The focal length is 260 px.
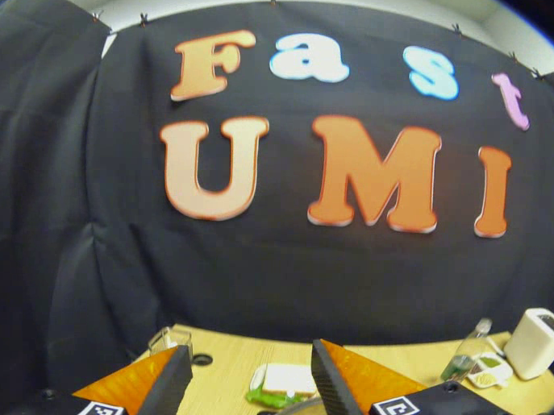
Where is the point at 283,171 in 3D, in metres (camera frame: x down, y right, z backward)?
(-0.094, 0.016, -0.584)

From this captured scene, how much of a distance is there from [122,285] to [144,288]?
74 millimetres

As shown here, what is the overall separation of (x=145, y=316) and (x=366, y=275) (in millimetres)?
684

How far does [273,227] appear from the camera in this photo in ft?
1.935

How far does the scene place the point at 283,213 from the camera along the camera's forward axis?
1.925ft

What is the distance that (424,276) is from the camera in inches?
21.60

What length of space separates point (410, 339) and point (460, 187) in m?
0.463

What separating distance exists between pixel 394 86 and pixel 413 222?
37.3 cm

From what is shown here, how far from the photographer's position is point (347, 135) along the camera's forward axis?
21.67 inches

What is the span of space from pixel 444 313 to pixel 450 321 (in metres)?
0.044

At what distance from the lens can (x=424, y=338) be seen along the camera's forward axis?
1.766ft

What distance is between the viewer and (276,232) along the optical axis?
1.932 ft

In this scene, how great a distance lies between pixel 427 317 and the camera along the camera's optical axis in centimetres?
54.3

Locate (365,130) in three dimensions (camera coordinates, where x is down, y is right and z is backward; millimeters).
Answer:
(-201, 207, -546)

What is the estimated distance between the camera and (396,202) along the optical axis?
542mm

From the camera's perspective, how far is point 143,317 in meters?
0.685

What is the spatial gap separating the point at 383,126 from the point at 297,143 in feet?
0.687

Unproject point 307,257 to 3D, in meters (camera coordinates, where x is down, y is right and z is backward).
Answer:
(0.128, 0.072, -0.576)
